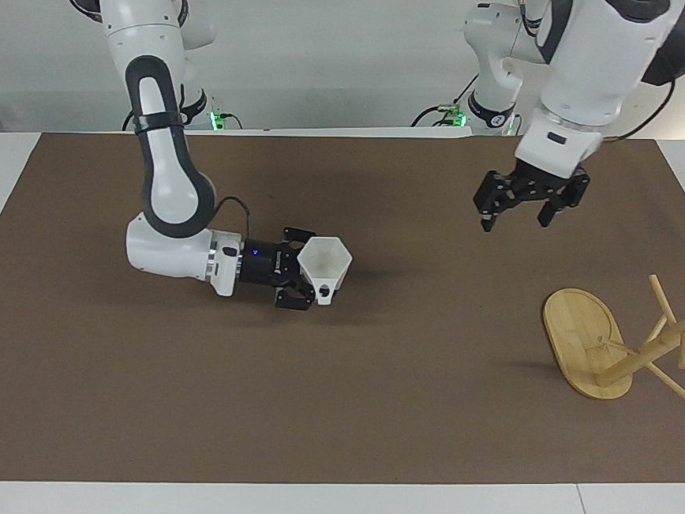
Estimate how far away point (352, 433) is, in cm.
82.8
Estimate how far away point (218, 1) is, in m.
1.591
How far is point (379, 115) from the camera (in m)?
2.011
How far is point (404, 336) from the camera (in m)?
0.929
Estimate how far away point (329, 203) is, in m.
1.116
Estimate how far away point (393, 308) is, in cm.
96.6
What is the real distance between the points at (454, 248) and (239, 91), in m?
1.183
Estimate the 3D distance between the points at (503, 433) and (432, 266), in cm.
34.2
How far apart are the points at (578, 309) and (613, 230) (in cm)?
24.6
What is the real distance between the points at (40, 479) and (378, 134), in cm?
99.3
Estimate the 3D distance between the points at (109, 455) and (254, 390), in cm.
25.3
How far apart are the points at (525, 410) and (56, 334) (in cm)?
87.4
